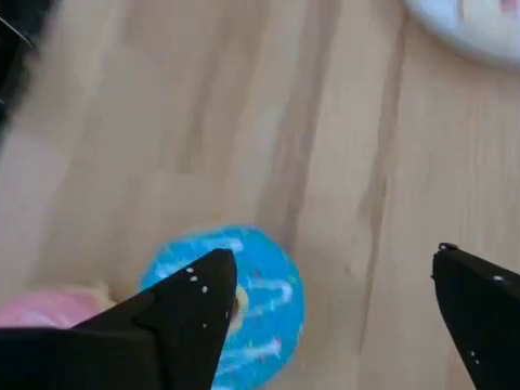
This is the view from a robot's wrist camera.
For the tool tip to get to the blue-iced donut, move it 1.1 inches left, 2.5 inches down and 1.2 inches forward.
